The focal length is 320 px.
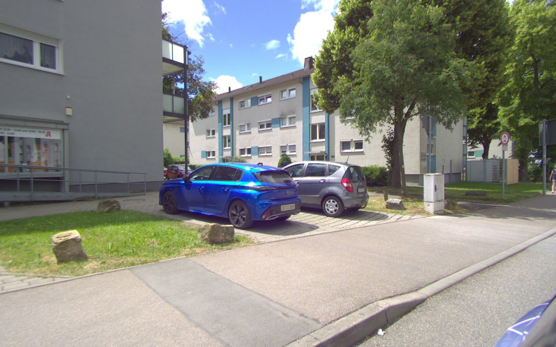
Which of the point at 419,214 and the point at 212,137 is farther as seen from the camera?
the point at 212,137

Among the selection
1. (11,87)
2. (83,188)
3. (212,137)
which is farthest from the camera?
(212,137)

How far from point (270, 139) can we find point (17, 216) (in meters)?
26.2

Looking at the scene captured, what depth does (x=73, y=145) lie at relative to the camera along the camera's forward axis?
1229 cm

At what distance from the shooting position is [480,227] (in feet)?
26.5

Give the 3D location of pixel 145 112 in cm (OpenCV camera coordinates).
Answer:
(-633, -281, 1491)

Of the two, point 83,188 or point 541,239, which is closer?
point 541,239

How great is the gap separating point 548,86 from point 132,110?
3253cm

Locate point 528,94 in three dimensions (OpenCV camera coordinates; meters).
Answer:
(21.21, -6.49, 27.87)

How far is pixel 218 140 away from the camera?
39.2 m

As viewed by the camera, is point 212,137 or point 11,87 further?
point 212,137

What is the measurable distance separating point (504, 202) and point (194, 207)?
13.5 m

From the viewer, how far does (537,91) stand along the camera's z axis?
2791cm

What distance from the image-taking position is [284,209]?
24.0 ft

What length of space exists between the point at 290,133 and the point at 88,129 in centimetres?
2029

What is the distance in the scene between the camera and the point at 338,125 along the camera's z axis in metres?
27.0

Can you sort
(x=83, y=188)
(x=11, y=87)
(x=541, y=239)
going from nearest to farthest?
(x=541, y=239), (x=11, y=87), (x=83, y=188)

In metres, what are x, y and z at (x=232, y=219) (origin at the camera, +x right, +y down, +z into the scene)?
(-1.06, 1.01, 7.28)

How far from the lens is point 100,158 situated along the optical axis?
13.2 meters

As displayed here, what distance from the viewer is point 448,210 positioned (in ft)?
34.3

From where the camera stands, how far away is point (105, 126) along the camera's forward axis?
525 inches

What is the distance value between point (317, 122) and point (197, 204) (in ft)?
71.2

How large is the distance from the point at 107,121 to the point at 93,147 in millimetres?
1279
